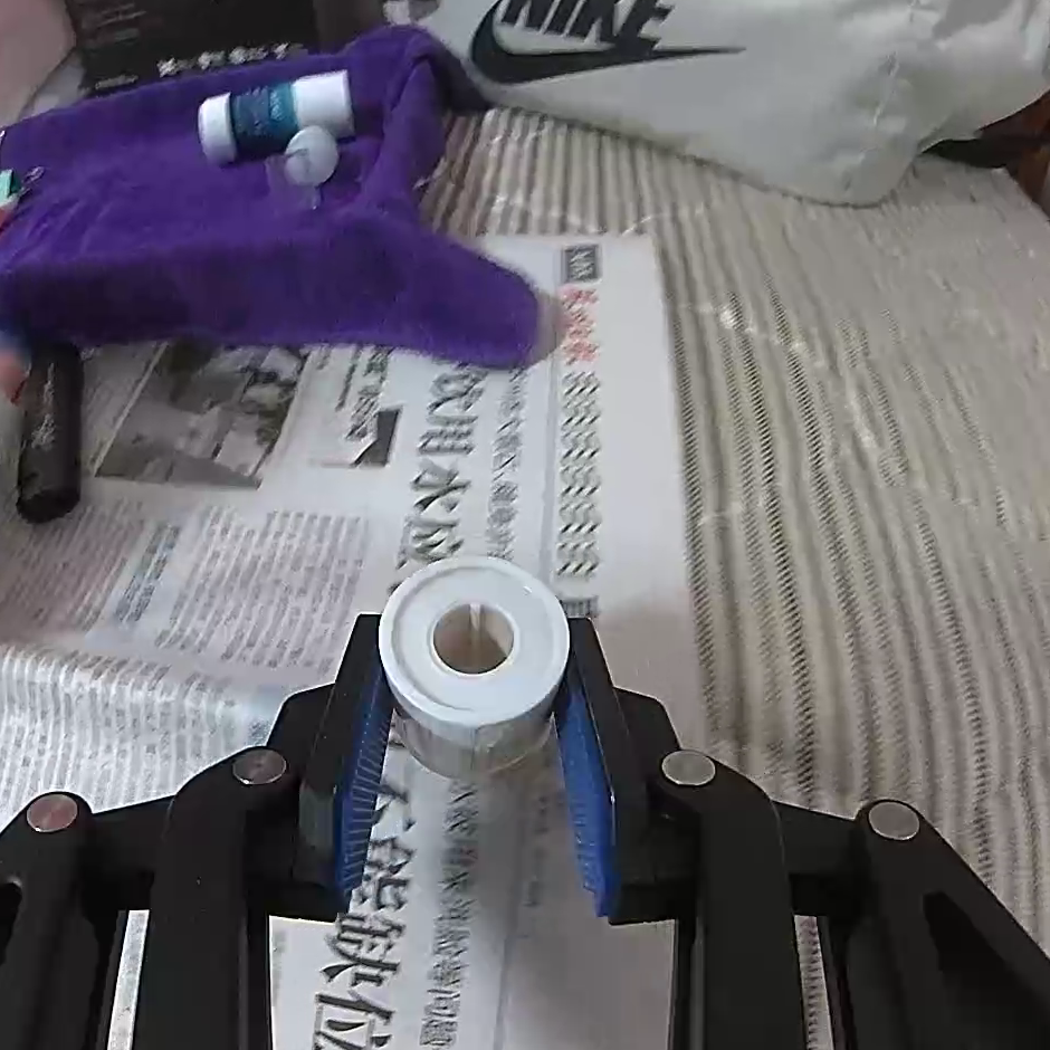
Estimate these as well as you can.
To fit around the white tape roll, the fingers should spread 3 cm.
Looking through the camera, the striped bedcover is about 15 cm away.
Straight-line distance, the striped bedcover at (972, 591) to the white tape roll at (475, 641): 14 cm.
As far as I can tell, the white tape roll is 11 cm from the camera.
